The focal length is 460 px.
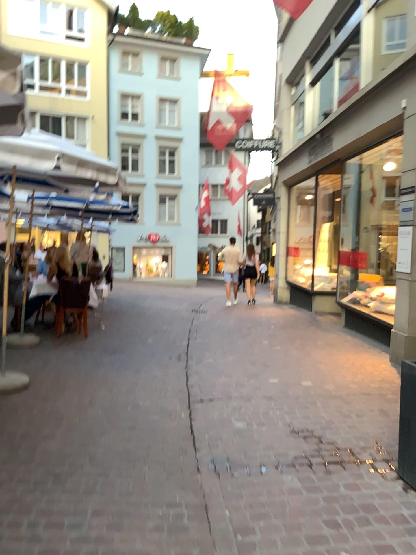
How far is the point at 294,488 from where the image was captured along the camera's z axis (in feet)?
8.74

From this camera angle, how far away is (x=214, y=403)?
4.08 meters

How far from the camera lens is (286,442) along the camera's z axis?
10.7ft

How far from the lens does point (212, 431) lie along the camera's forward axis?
11.4 feet

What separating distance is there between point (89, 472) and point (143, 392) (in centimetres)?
156

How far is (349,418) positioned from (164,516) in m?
1.89

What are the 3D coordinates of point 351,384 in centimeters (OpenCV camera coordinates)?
(142, 111, 457)

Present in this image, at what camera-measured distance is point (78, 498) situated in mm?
2473

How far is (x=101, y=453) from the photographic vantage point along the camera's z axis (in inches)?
119

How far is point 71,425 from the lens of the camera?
345cm

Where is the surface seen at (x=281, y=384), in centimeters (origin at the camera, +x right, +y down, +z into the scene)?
(74, 112, 461)

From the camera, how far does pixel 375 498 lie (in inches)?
100

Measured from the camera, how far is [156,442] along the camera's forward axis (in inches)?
128

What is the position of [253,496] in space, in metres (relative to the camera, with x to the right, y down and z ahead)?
(0.26, 1.25, 2.57)
